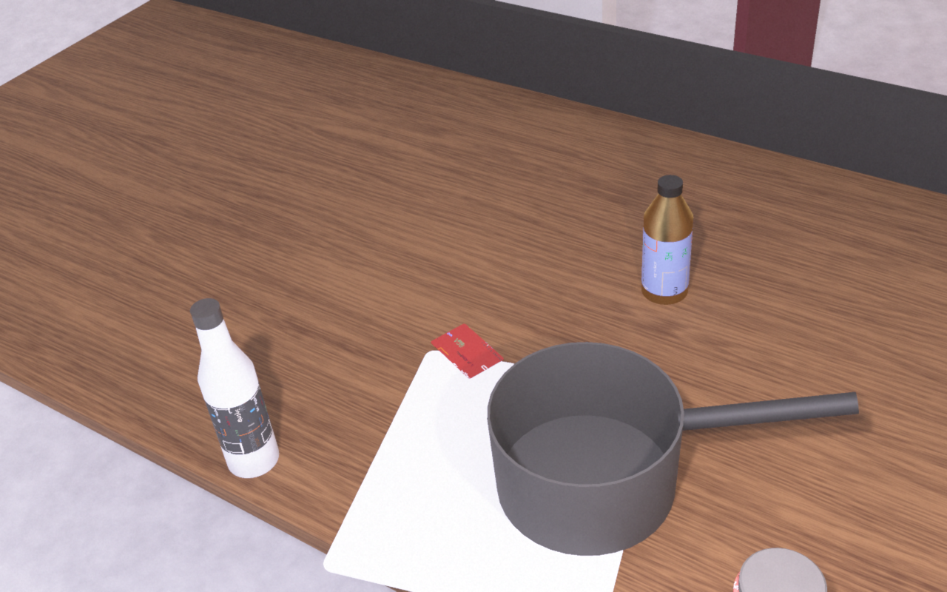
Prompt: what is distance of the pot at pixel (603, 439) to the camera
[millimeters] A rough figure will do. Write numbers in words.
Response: One thousand two hundred one millimetres

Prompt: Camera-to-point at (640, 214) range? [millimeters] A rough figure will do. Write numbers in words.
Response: One thousand five hundred twenty millimetres

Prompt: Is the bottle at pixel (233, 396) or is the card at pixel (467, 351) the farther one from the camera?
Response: The card

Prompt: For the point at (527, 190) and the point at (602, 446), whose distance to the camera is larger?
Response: The point at (527, 190)

